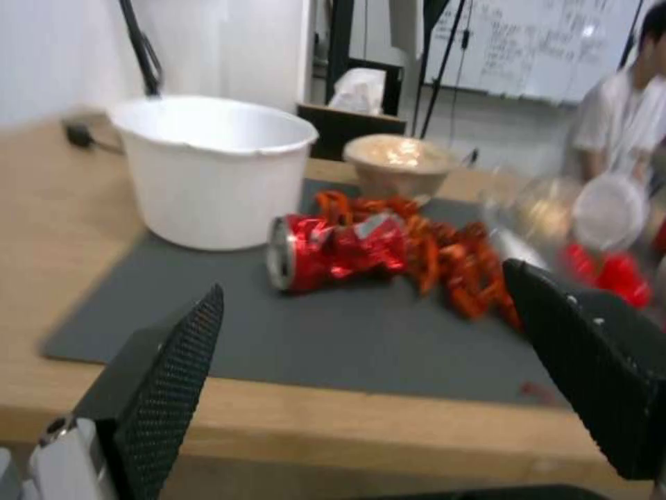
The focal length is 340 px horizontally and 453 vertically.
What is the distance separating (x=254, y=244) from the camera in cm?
36.7

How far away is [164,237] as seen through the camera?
0.349m

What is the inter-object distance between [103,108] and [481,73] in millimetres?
2408

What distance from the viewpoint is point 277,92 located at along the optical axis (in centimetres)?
71.6

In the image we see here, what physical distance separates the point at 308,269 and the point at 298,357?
0.214 feet

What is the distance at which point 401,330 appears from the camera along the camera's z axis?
0.292m

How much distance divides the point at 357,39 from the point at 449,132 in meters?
0.929

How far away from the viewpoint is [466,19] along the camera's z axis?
2283mm

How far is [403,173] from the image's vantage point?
0.446 m

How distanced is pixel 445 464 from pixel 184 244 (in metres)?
0.283

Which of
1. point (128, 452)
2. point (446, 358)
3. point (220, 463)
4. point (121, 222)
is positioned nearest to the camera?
point (128, 452)

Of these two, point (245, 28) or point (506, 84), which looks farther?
point (506, 84)

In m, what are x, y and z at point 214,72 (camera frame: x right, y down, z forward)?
(-0.259, -0.295, 0.733)

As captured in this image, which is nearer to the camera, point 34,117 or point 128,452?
point 128,452

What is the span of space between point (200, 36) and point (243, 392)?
2.220ft

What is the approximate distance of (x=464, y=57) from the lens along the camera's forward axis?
2.371 m

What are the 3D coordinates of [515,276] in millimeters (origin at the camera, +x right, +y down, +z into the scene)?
(61, 6, 112)

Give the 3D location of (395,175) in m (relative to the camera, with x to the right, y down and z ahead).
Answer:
(0.084, -0.077, 0.449)

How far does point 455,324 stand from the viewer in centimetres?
31.0

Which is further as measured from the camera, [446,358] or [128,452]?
[446,358]

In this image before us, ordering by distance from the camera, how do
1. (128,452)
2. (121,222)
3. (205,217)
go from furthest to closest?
(121,222), (205,217), (128,452)

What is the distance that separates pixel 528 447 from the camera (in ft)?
0.712

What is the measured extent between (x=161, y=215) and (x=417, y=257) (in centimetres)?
26.4
